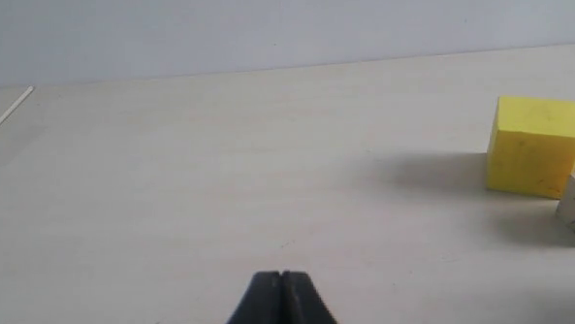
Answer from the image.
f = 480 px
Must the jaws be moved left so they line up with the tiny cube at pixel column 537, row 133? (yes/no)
no
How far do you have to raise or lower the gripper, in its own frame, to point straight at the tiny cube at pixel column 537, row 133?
down 2.4 centimeters
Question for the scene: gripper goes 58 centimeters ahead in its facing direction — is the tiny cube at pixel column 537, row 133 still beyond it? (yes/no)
no
